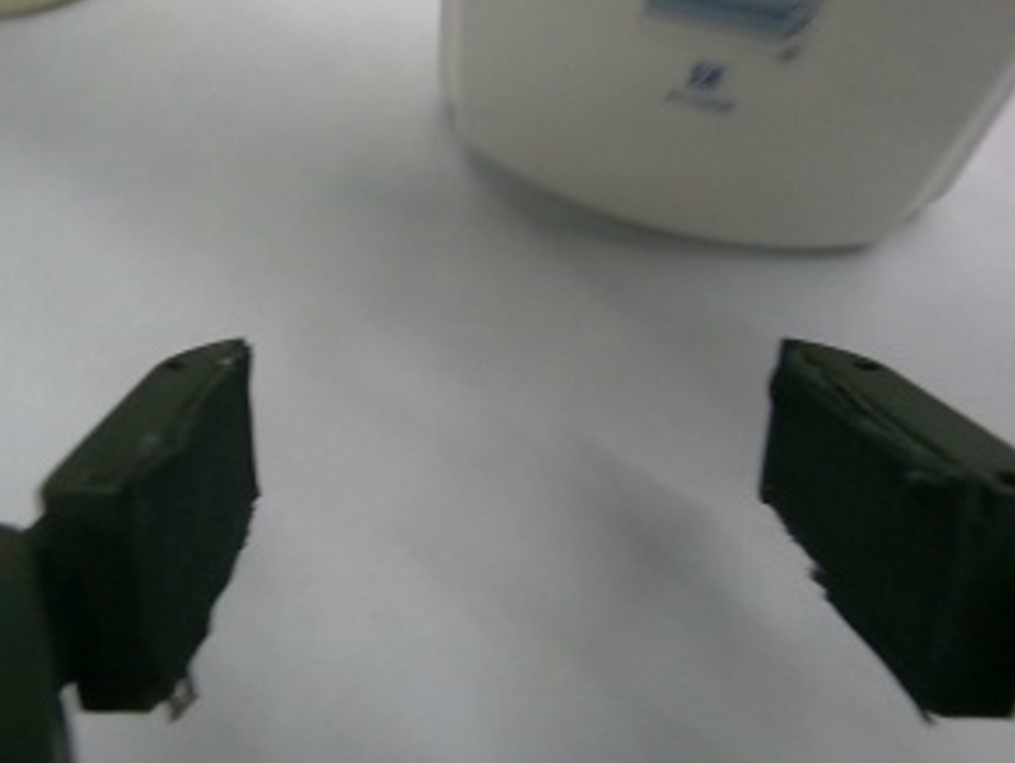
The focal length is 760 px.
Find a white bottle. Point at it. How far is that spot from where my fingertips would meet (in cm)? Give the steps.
Where the fingertips would meet: pixel (503, 386), depth ~ 11.2 cm
White bottle: pixel (740, 78), depth ~ 11.5 cm
Ahead = object depth - fingertip depth = 11.5 - 11.2 = 0.3 cm
Right of the fingertips ~ 3.6 cm
Down from the fingertips ~ -4.6 cm
Distance = sqrt(ahead**2 + right**2 + down**2) = sqrt(0.3**2 + 3.6**2 + (-4.6)**2) = 5.8 cm
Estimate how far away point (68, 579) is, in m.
0.066
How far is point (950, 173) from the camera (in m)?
0.141
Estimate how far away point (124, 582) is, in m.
0.066
